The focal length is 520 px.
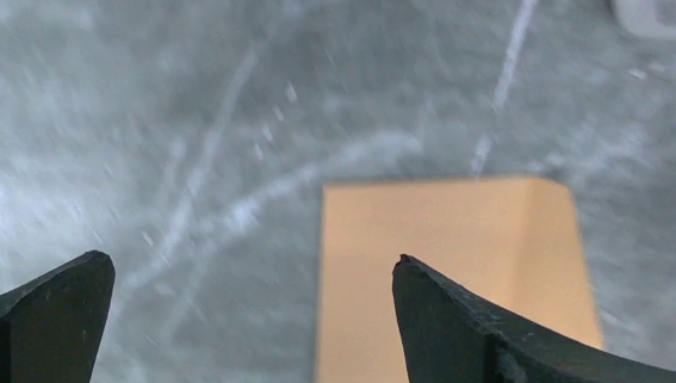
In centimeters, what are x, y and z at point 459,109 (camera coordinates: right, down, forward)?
(5.7, -3.9, 25.5)

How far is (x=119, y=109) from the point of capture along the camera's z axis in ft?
0.700

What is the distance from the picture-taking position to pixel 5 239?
0.218m

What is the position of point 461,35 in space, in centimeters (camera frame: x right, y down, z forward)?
(5.5, -7.1, 24.3)

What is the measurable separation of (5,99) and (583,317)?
0.983ft

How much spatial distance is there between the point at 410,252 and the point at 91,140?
0.166m

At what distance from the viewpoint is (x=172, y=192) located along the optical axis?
0.232 meters

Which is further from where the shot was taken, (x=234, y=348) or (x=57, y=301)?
(x=234, y=348)

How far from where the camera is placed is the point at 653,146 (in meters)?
0.292

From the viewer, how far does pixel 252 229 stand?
249mm

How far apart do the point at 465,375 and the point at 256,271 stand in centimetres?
17.4

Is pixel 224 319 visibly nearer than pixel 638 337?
Yes

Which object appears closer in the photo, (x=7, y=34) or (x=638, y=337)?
(x=7, y=34)

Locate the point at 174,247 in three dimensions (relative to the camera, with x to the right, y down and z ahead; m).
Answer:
(-0.079, 0.027, 0.241)

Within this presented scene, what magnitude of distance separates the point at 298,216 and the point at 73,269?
0.145 meters

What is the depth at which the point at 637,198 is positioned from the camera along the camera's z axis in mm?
301

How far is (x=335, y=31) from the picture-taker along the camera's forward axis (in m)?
0.227

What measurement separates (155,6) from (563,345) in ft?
0.623

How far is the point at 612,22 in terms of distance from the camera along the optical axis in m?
0.261

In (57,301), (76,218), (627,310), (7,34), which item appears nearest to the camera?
(57,301)

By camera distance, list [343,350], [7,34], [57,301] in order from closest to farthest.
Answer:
[57,301], [7,34], [343,350]

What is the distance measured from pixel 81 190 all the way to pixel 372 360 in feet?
0.590

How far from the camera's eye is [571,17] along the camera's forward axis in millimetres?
254
